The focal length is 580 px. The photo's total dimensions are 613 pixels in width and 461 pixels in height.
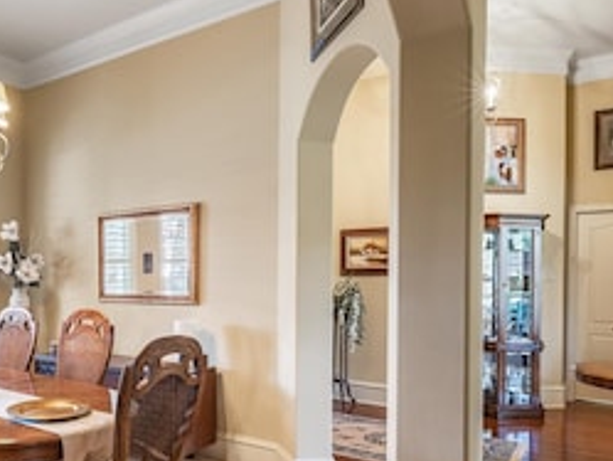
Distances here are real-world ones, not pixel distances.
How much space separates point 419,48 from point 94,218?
328 cm

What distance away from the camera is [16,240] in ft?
14.8

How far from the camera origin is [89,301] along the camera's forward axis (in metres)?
4.52

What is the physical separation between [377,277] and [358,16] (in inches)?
150

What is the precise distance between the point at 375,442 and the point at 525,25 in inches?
150

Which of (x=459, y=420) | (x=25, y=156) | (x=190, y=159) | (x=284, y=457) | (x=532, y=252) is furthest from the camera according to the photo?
(x=532, y=252)

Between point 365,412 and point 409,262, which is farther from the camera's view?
point 365,412

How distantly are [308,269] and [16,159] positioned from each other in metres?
3.08

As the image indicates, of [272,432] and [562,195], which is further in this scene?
[562,195]

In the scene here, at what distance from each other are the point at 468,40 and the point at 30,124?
4.20 metres

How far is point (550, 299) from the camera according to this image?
21.2 feet

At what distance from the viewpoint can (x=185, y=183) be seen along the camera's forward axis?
13.7 feet

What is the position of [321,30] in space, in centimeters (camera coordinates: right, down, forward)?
(2, -100, 319)

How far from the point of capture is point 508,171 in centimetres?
646

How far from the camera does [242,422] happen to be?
12.5 feet

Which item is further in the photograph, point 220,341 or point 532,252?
point 532,252

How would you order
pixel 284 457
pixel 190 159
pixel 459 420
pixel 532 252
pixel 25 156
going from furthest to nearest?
pixel 532 252, pixel 25 156, pixel 190 159, pixel 284 457, pixel 459 420

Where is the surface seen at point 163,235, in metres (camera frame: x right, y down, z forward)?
(-1.09, 0.05, 4.19)

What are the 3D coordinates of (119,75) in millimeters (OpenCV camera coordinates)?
(-1538, -1227, 4571)

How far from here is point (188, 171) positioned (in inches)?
164

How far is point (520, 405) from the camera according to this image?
567cm

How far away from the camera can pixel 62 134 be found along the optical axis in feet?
15.8

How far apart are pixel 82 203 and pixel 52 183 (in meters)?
0.42
